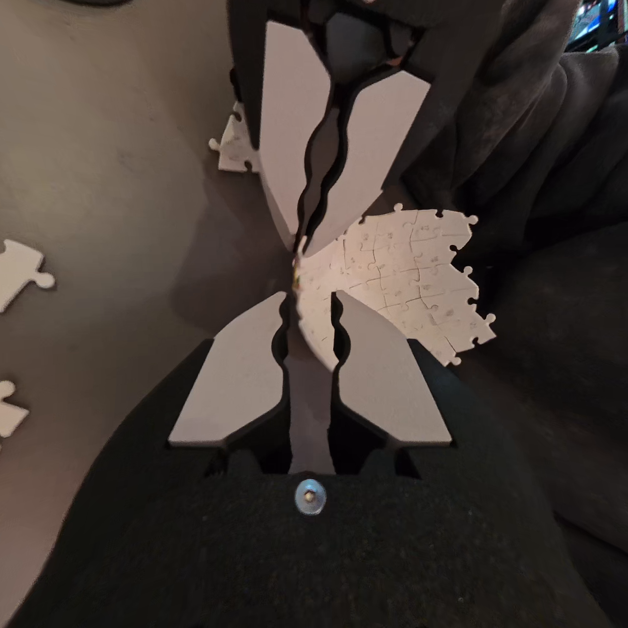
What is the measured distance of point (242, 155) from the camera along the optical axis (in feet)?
0.55

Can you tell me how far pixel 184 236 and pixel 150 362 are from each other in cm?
6.9

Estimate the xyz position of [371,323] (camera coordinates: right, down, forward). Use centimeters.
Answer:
(2.2, 0.4, 10.2)

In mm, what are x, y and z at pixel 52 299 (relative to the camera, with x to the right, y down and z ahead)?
(-111, -6, 112)

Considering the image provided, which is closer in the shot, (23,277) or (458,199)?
(23,277)

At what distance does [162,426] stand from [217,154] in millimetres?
156

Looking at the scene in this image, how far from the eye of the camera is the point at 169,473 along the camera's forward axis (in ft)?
0.18

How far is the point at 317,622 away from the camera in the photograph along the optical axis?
36 mm

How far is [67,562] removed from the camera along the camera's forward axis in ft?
0.15

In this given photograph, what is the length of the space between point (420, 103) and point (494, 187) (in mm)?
252

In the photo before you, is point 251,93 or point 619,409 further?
point 619,409

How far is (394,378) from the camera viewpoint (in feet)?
0.26

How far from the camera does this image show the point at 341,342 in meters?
0.10

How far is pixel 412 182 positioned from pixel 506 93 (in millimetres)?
94

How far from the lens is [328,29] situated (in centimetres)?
9.8

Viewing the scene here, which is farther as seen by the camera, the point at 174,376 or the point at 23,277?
the point at 23,277

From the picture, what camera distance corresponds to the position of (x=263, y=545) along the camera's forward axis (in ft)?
0.14
